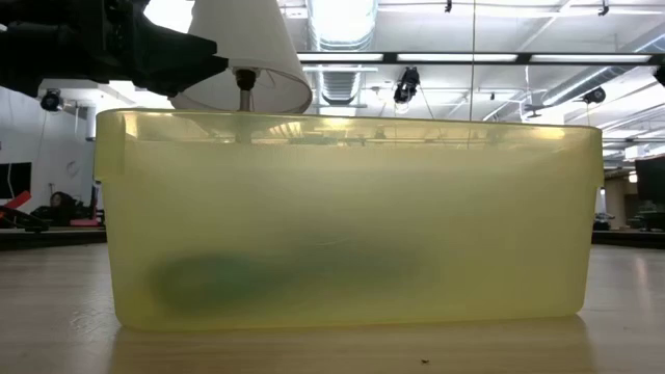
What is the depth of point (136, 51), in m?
0.314
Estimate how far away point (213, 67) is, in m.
0.405
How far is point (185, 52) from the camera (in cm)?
33.7
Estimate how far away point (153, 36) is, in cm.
33.1
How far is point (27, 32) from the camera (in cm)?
33.6
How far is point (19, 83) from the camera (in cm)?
34.8
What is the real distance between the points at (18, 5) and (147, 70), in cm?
16.4
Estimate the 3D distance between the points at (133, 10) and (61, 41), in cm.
9.4
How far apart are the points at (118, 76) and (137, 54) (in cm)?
5.8
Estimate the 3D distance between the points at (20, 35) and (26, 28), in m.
0.010
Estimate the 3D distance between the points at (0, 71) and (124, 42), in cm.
14.7
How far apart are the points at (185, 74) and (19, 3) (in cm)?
16.6
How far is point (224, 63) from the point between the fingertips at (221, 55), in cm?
2.8
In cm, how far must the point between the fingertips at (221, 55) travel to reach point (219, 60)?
3.0
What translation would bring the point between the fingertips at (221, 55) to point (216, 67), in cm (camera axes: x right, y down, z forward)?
-1.5, 0.3, 2.7
